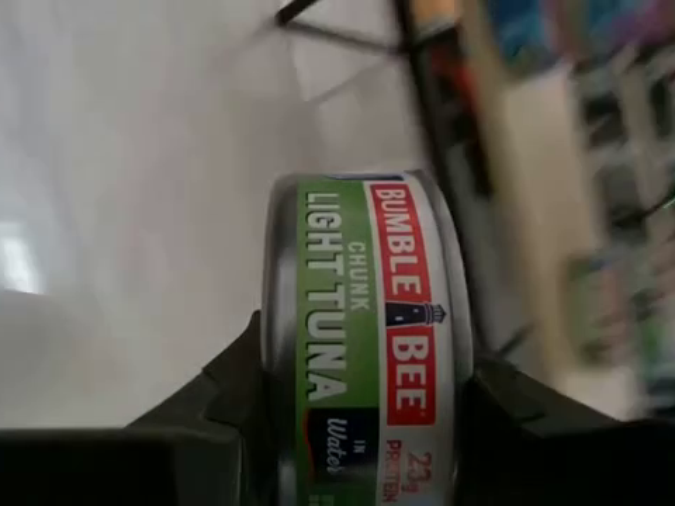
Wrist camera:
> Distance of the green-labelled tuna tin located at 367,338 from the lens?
7.9 cm
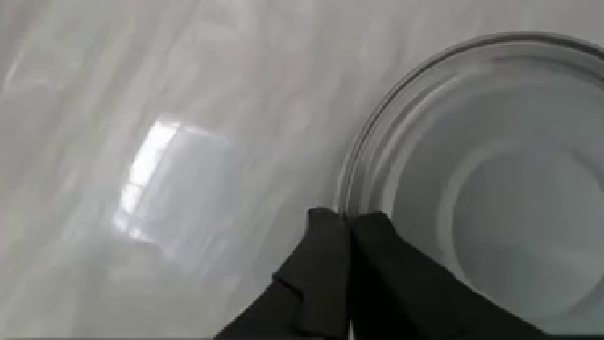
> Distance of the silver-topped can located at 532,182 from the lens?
12.6 cm
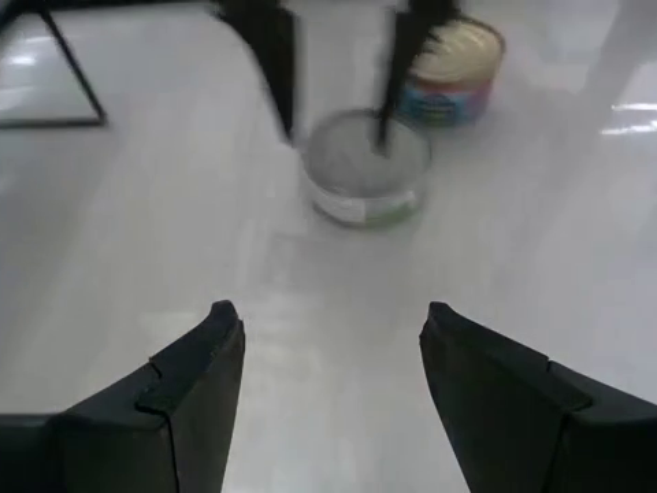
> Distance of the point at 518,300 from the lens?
26.5 cm
